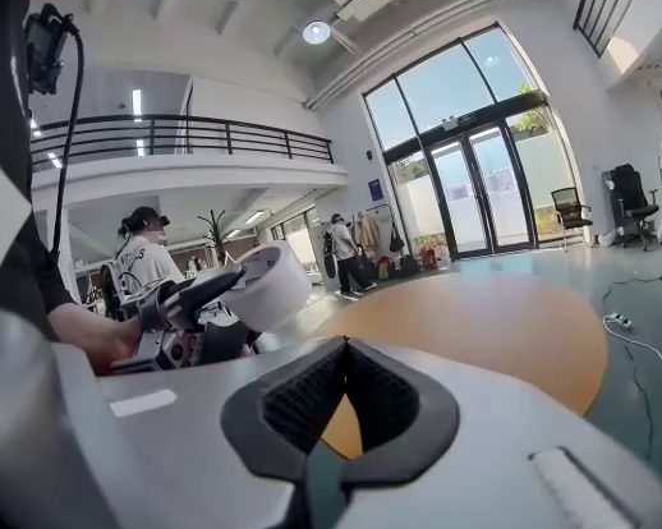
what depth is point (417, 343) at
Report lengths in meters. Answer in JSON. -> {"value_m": 0.53}
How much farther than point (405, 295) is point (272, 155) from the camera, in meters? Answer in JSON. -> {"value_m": 2.74}
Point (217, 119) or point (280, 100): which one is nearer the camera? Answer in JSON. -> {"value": "point (217, 119)"}
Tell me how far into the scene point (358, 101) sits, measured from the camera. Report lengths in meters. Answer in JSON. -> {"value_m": 3.63}
